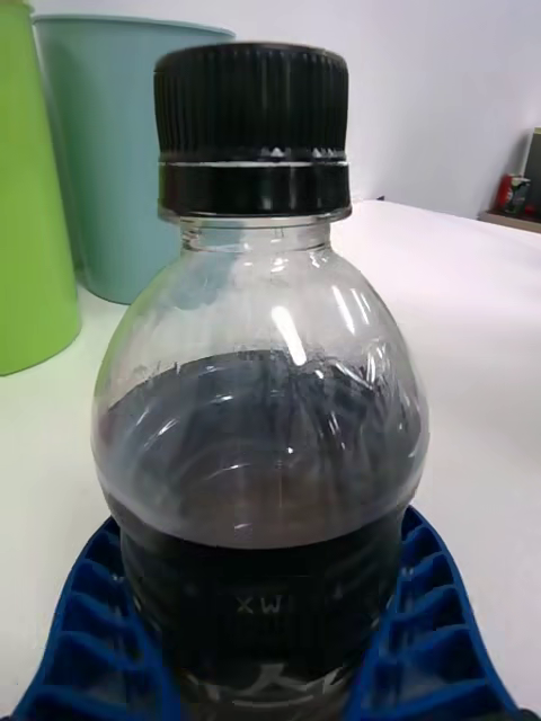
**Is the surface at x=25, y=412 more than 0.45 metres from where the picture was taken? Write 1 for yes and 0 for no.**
0

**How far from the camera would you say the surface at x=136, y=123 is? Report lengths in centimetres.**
33.7 centimetres

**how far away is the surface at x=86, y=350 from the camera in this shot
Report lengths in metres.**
0.349 metres

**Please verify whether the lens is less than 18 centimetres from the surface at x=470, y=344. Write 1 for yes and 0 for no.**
0

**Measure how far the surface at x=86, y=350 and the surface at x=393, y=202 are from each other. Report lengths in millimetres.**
768 millimetres

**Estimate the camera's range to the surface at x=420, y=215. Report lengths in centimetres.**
77.3 centimetres

